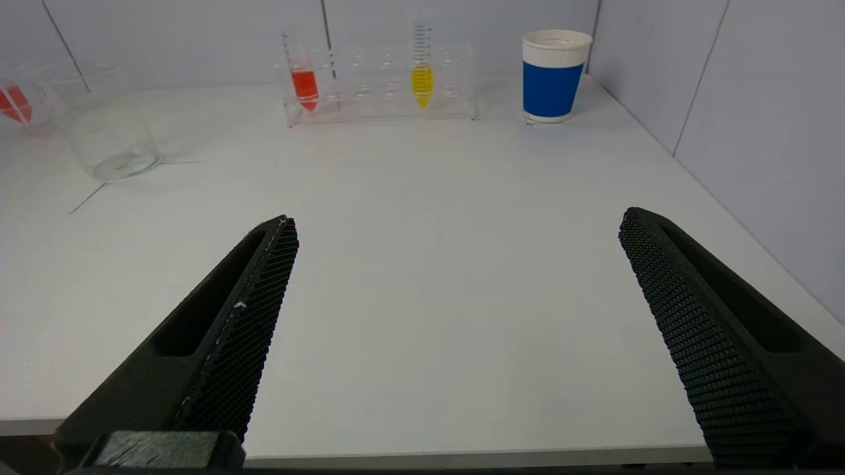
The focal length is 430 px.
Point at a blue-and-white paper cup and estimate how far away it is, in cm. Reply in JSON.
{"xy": [556, 48], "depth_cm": 45.6}
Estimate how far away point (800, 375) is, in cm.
7.0
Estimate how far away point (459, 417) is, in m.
0.226
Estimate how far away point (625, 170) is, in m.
0.426
